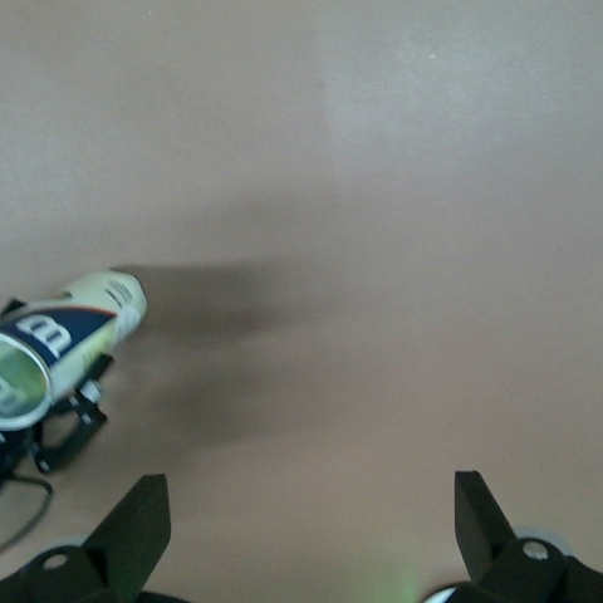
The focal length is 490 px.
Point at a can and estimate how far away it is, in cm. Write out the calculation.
Pixel: (8, 369)
Opposite edges: (27, 304), (67, 392)
Span in pixels = sqrt((67 - 27)^2 + (392 - 304)^2) = 97 px
Actual span ≈ 8.2 cm
Distance from the camera = focal length * actual span / span in pixels = 490 * 8.2 / 97 = 41.4 cm
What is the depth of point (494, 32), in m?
0.465
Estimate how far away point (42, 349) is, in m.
0.365
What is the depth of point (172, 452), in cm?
60.7
